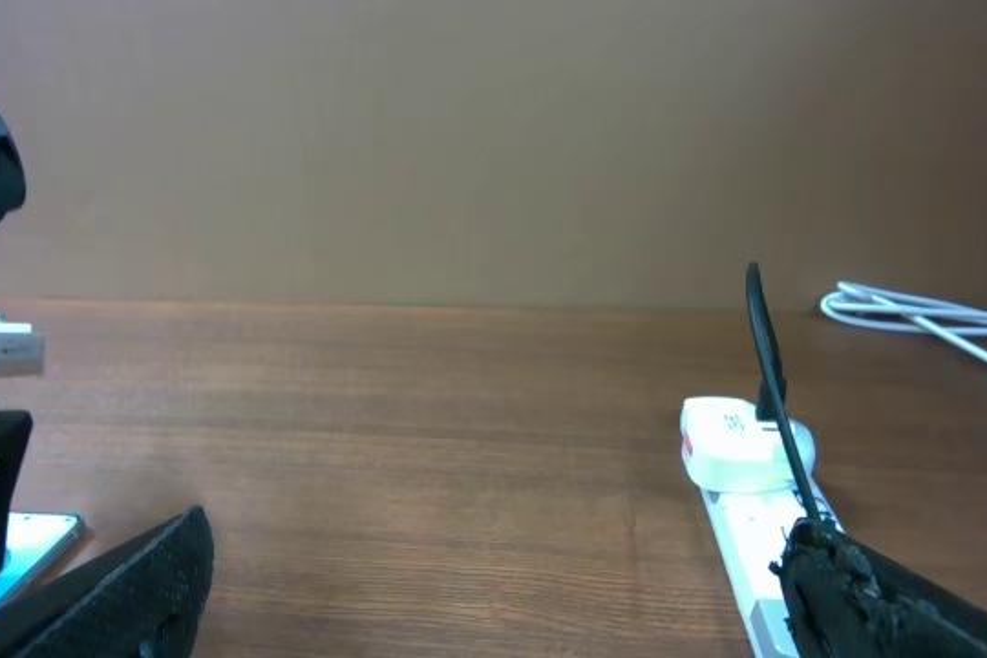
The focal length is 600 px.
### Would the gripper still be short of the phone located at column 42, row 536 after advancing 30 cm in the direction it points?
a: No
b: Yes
a

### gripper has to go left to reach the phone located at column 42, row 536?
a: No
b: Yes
b

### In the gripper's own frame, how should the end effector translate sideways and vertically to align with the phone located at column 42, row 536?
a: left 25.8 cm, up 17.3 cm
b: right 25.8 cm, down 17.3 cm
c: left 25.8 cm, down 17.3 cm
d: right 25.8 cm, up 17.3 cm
c

